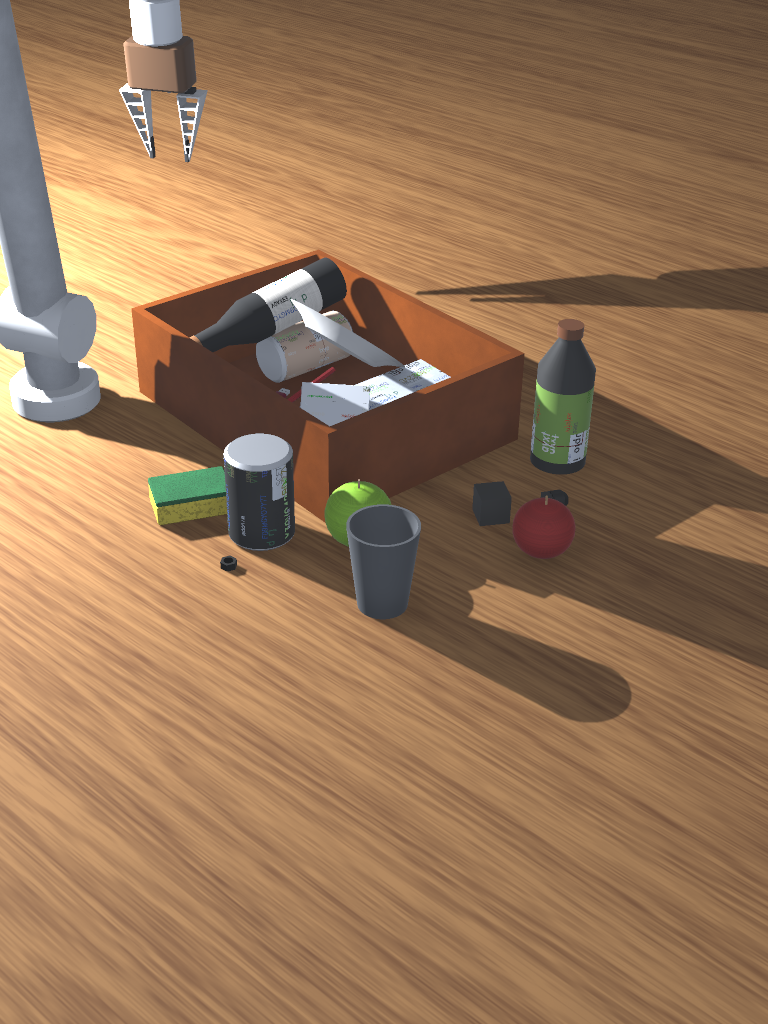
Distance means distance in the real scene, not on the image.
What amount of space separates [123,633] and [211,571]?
13.1 centimetres

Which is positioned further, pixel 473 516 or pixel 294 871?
pixel 473 516

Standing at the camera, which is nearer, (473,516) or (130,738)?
(130,738)

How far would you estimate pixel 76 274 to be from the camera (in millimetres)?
2079

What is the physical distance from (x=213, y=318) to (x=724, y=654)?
820 millimetres

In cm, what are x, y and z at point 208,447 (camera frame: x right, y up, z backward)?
(-21.6, 7.9, -165.9)

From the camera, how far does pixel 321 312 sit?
6.230 ft

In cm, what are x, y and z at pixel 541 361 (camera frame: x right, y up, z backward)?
(18.3, 17.5, -157.4)

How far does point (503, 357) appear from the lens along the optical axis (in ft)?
5.278

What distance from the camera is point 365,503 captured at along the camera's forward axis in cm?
144.6

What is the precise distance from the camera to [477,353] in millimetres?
1669

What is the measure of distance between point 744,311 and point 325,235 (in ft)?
2.248

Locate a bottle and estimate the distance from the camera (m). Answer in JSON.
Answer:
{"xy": [276, 306], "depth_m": 1.725}

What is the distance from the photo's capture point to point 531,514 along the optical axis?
1.444 metres

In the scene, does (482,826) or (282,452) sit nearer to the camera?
(482,826)

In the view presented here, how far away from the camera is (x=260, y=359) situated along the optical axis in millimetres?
1793

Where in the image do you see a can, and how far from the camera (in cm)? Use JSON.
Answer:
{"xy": [298, 350], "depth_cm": 176.5}

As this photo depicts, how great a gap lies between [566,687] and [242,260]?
1.082 m

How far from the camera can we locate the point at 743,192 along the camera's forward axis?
240.9cm
